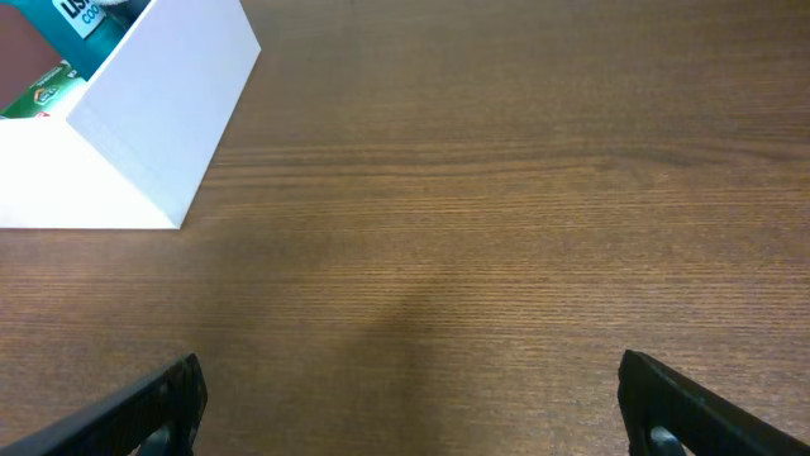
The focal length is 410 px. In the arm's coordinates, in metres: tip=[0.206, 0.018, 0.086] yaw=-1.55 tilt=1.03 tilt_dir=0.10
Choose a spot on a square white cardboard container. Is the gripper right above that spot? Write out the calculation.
Square white cardboard container: at (105, 164)
Where the gripper would land: (432, 437)
Gap right in the image ≈ -0.157 m
Gap up in the image ≈ 0.115 m
Image right, in the arm's axes = (cos(yaw), sin(yaw)) = (cos(-1.55), sin(-1.55)) = (0.021, -1.000)
Image up, in the arm's axes = (-sin(yaw), cos(yaw)) = (1.000, 0.021)
Move = gap right × image right + gap up × image up = -0.157 × (0.021, -1.000) + 0.115 × (1.000, 0.021) = (0.112, 0.159) m
Target = tip + move = (0.206, 0.018) + (0.112, 0.159) = (0.318, 0.177) m
Length of the move = √(0.112² + 0.159²) = 0.194 m
Lined up (within 0.02 m)? 0.194 ≥ 0.02, so no
